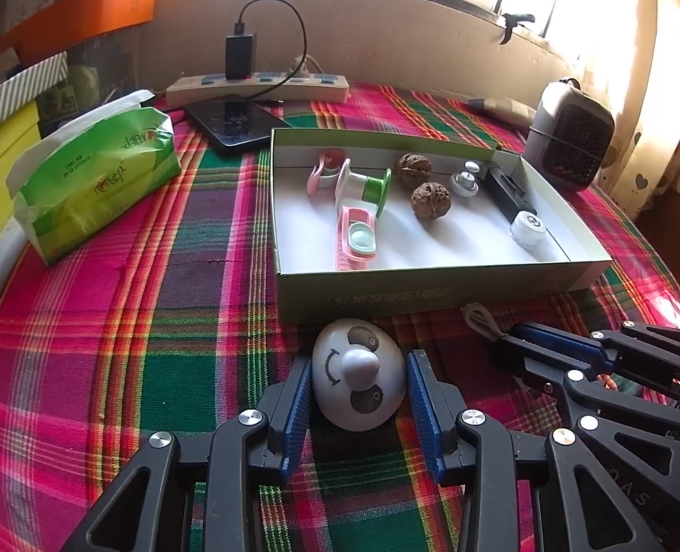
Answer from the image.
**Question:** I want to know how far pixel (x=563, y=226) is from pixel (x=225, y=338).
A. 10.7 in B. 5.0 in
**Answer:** A

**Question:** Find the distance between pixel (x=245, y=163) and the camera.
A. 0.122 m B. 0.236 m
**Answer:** B

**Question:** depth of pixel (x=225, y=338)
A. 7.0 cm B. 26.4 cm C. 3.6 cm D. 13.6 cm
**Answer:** D

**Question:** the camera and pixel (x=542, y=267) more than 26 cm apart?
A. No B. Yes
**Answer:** A

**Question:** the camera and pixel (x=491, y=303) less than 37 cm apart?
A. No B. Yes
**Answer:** B

